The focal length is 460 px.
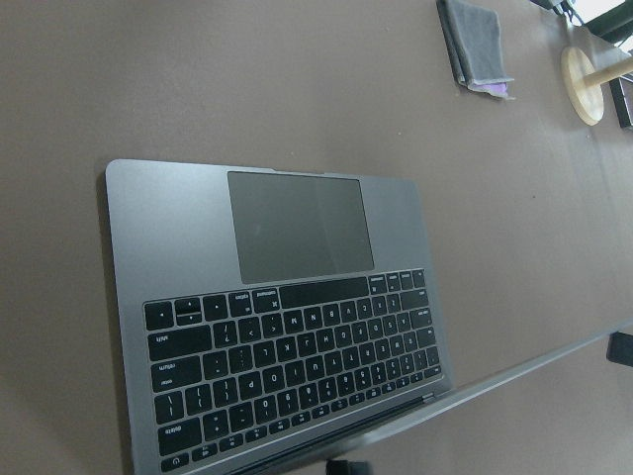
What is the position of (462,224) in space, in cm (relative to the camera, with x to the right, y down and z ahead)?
(16.9, -1.9, 53.4)

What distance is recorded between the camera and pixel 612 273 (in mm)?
784

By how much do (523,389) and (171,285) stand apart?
17.51 inches

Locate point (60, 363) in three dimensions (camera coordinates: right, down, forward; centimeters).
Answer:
(-14.5, 7.0, 25.9)

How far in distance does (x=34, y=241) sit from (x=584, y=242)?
754 mm

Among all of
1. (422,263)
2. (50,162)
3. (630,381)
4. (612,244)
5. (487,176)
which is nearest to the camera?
(50,162)

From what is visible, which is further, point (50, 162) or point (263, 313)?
point (263, 313)

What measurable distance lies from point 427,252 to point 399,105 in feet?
0.540

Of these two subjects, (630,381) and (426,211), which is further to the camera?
(630,381)

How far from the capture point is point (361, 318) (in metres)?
0.395

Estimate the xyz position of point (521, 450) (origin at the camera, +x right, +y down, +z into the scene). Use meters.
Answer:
(0.231, 0.238, 0.518)

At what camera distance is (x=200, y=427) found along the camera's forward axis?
0.293m

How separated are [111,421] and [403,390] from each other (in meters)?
0.244

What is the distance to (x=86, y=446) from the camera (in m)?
0.259

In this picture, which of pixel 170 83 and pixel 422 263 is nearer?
pixel 170 83

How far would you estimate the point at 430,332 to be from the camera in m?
0.449

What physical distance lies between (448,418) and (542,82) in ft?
1.914

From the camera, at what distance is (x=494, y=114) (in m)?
0.633

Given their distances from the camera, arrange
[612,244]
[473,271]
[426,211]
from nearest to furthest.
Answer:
1. [426,211]
2. [473,271]
3. [612,244]

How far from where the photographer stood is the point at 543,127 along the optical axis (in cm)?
72.3

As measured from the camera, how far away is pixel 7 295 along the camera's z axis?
0.821 ft

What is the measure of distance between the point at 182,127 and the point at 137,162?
1.95 inches

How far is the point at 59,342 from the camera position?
0.856 feet
